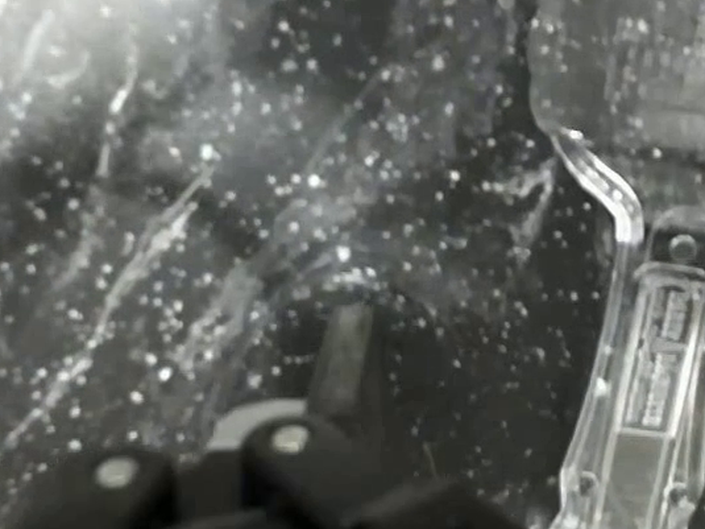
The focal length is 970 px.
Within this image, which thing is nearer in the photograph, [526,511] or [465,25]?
[465,25]

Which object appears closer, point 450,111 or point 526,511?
point 450,111

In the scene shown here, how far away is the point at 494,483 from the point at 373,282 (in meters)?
0.045

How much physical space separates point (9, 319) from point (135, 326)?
0.021 meters

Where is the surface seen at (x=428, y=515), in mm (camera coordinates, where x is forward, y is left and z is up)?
(94, -7, -24)

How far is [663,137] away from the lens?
15.8cm

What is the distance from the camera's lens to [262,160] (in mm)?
163

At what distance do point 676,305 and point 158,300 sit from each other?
0.090 m

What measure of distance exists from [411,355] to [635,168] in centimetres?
5.1

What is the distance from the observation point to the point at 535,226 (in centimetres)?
16.4

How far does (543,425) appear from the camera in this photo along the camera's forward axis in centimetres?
17.4

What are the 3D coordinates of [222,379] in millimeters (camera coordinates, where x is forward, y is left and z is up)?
(175, 23, -20)

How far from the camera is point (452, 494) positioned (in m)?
0.097

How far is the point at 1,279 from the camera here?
0.561 feet

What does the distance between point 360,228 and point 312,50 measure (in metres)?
0.031

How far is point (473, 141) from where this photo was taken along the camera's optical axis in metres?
0.161

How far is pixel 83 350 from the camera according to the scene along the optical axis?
6.86 inches

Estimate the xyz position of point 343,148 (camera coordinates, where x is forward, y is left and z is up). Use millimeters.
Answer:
(162, 1, 19)

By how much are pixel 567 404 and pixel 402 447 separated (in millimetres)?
31

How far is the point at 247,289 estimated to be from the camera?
0.170 metres
